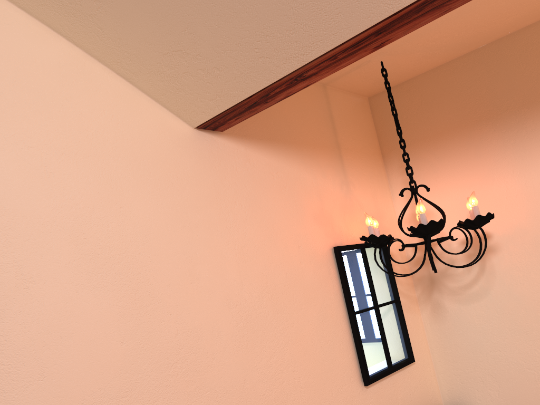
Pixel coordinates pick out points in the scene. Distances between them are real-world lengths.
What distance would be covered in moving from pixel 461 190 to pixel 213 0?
168 centimetres

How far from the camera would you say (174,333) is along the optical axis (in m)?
1.51

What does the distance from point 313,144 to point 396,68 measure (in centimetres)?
64

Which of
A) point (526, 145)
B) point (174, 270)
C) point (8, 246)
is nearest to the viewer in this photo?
point (8, 246)

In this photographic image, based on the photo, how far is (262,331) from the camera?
69.6 inches

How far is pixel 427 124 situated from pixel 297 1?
1.53 meters

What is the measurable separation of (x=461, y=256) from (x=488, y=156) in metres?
0.52

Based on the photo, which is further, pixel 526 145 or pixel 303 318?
pixel 526 145

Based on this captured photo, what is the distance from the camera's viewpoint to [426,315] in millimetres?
2580

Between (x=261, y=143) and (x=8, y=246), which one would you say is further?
(x=261, y=143)

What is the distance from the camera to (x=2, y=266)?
3.94 feet

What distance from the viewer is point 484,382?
239 cm

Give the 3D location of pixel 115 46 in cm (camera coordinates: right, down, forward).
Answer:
(-49, -56, 149)

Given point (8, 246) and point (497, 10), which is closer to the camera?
point (8, 246)

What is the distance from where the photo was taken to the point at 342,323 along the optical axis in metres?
2.11

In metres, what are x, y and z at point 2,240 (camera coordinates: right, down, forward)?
(-0.70, 0.05, 1.21)

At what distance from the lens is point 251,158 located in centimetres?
196

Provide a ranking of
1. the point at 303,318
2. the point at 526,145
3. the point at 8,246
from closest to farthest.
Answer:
the point at 8,246 < the point at 303,318 < the point at 526,145

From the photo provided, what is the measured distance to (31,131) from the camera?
1.34 metres

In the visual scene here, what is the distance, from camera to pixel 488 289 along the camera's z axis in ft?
7.68

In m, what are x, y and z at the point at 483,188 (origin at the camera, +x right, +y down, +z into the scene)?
(1.07, -0.16, 2.34)

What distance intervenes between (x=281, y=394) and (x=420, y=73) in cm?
184

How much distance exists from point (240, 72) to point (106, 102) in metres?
0.46
